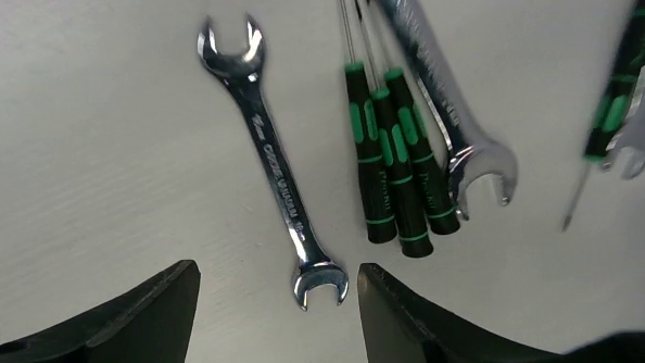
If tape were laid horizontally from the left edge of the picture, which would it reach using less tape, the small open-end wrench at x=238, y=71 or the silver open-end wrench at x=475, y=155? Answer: the small open-end wrench
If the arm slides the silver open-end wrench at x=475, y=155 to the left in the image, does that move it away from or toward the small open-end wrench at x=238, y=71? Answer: toward
